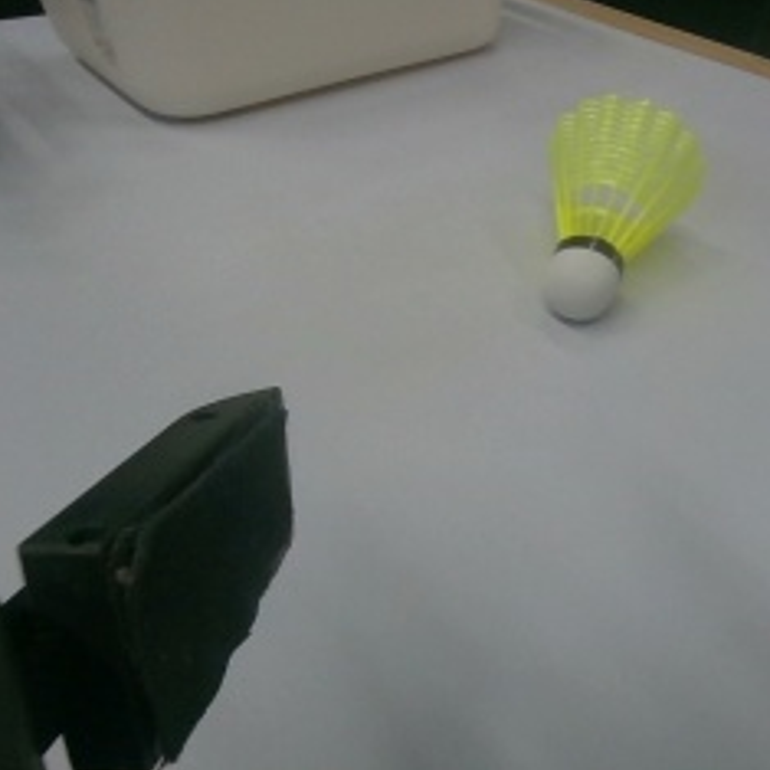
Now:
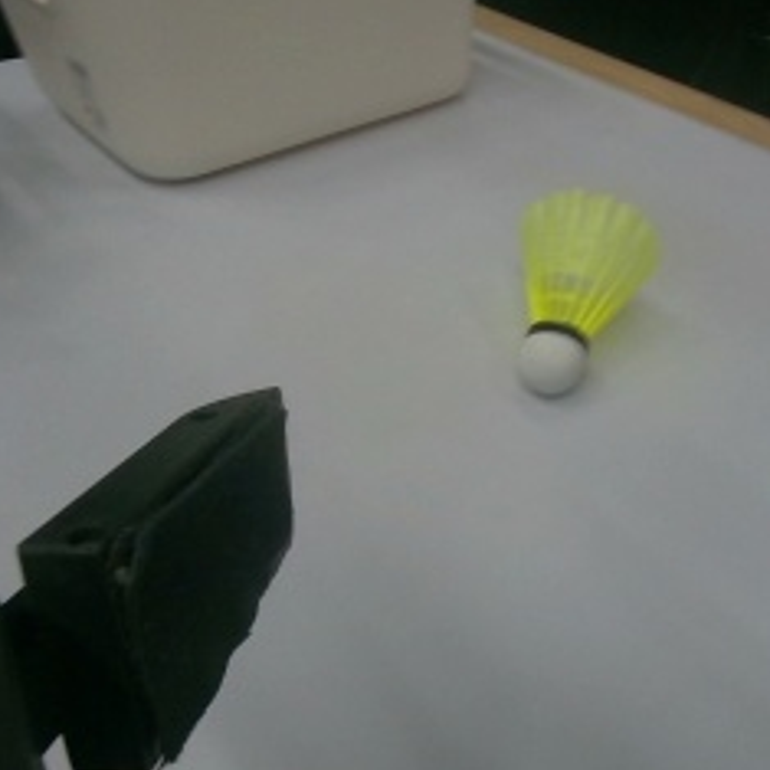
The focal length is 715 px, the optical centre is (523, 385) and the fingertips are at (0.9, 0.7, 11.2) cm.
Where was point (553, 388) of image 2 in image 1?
[582, 312]
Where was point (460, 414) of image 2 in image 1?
[478, 340]
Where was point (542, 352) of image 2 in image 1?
[571, 269]
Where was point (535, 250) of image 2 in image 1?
[565, 163]
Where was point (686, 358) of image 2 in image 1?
[731, 288]
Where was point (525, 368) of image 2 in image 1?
[552, 291]
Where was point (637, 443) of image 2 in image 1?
[676, 372]
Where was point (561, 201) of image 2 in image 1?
[594, 105]
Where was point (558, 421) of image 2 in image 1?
[586, 350]
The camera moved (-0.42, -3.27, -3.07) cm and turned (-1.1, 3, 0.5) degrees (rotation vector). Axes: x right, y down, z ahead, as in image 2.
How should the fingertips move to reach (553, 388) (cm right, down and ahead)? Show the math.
Same point in image 1: (582, 312)
Lens distortion: small
Without the rotation = (582, 312) rotated by (1.1, -3, -0.5) degrees = (544, 298)
Parallax in y = 298 - 388 = -90 px
Pixels from centre = 298 - 385 = -87 px
Depth = (focal length × move down - pixels from centre × move ahead) / parallax = (715 × (-3.27) - (-87) × (-3.07)) / (-90) = (-2338.05 - 267.09) / (-90) = -2605.14 / (-90) = 28.9 cm
Right of the camera = (x - centre x) × depth / focal length = (553 - 523) × 28.9 / 715 = 1.2 cm
Down from the camera = (y - centre y) × depth / focal length = (388 - 385) × 28.9 / 715 = 0.1 cm
From the fingertips = (right, down, depth) - fingertips = (1.2, 0.1, 28.9) - (0.9, 0.7, 11.2) = (0.3, -0.6, 17.7) cm
Is that point where the fingertips would close? no
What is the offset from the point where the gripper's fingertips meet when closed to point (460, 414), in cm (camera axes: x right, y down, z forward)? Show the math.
Same point in image 1: (478, 340)
Lens distortion: small
Without the rotation = (478, 340) rotated by (1.1, -3, -0.5) degrees = (440, 327)
Parallax in y = 327 - 414 = -87 px
Pixels from centre = 327 - 385 = -58 px
Depth = (focal length × move down - pixels from centre × move ahead) / parallax = (715 × (-3.27) - (-58) × (-3.07)) / (-87) = (-2338.05 - 178.06) / (-87) = -2516.11 / (-87) = 28.9 cm
Right of the camera = (x - centre x) × depth / focal length = (460 - 523) × 28.9 / 715 = -2.5 cm
Down from the camera = (y - centre y) × depth / focal length = (414 - 385) × 28.9 / 715 = 1.2 cm
From the fingertips = (right, down, depth) - fingertips = (-2.5, 1.2, 28.9) - (0.9, 0.7, 11.2) = (-3.4, 0.5, 17.7) cm
Is that point where the fingertips would close? no
